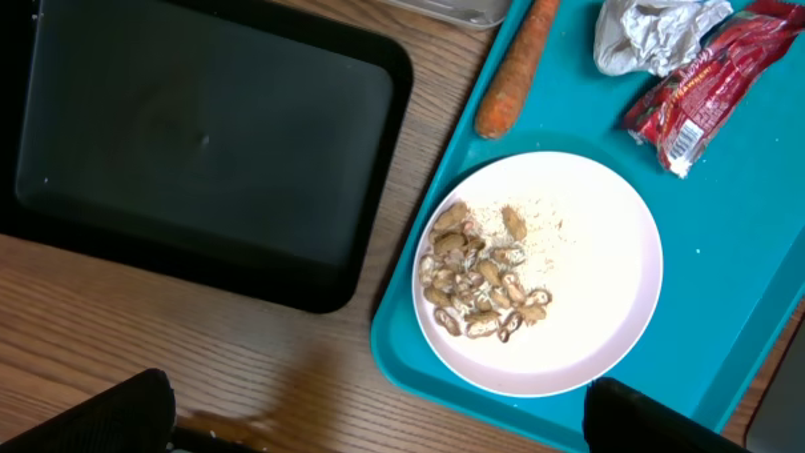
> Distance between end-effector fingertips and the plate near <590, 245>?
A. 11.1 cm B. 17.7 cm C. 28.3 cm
C.
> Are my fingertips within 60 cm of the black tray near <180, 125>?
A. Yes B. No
A.
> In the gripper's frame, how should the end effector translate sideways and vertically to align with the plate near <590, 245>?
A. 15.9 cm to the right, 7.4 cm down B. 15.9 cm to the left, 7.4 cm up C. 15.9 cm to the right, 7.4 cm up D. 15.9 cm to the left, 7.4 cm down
A.
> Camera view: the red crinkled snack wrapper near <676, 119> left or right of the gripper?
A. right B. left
A.
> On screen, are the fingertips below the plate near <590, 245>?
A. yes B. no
A.
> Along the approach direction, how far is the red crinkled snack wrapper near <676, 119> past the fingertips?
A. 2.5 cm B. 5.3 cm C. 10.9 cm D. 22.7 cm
D.
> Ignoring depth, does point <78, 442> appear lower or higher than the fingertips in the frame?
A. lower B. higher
A.
